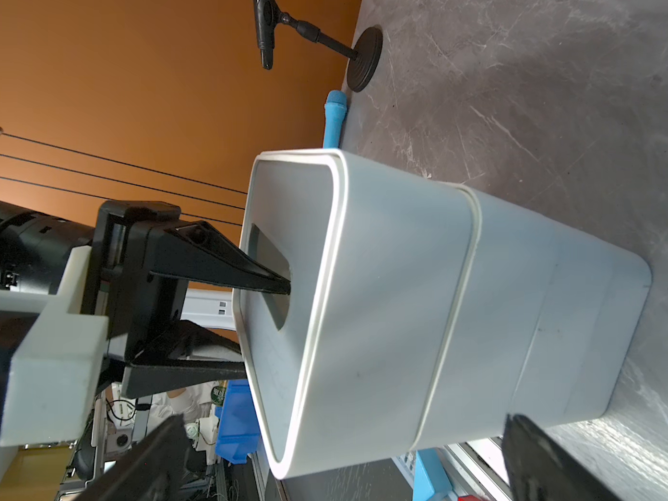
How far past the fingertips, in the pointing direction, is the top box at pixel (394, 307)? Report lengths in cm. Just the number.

3.8

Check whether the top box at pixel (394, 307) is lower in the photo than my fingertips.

no

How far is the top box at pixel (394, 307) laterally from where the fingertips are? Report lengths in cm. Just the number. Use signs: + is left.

-1.8

